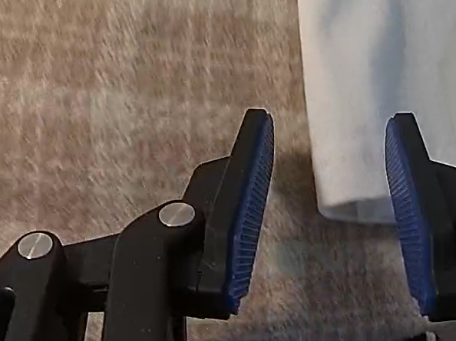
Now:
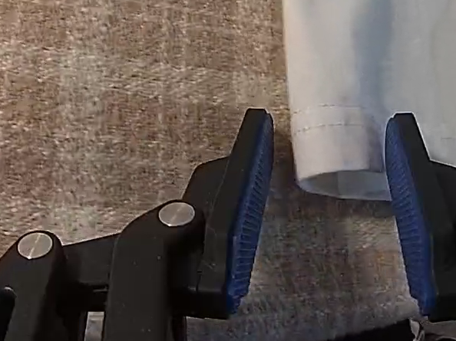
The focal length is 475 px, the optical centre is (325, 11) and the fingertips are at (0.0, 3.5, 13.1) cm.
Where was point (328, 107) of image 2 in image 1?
[347, 138]
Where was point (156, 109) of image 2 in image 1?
[184, 145]
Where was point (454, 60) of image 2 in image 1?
out of view
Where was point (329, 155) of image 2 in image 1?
[349, 185]
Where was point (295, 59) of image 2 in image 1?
[314, 92]
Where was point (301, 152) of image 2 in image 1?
[322, 181]
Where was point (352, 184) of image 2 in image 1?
[370, 210]
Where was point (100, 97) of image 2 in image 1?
[131, 135]
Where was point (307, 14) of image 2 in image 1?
[324, 48]
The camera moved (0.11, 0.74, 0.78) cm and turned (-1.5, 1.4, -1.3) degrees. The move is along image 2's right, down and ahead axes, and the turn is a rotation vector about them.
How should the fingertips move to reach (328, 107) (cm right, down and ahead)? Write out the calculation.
In image 1: (347, 138)
Lens distortion: too large to triangulate
Depth ~ 12.7 cm
Right of the camera = (x - centre x) * depth / focal length = (328 - 325) * 12.7 / 475 = 0.1 cm
Down from the camera = (y - centre y) * depth / focal length = (107 - 11) * 12.7 / 475 = 2.6 cm
From the fingertips = (right, down, depth) - fingertips = (0.1, 2.6, 12.7) - (0.0, 3.5, 13.1) = (0.1, -0.9, -0.4) cm
Is that point where the fingertips would close? yes
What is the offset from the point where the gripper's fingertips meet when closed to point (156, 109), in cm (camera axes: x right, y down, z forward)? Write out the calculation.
In image 1: (184, 145)
Lens distortion: too large to triangulate
Depth ~ 12.0 cm
Right of the camera ~ -4.6 cm
Down from the camera ~ 2.6 cm
From the fingertips = (right, down, depth) - fingertips = (-4.6, 2.6, 12.0) - (0.0, 3.5, 13.1) = (-4.6, -0.9, -1.1) cm
Is that point where the fingertips would close? maybe
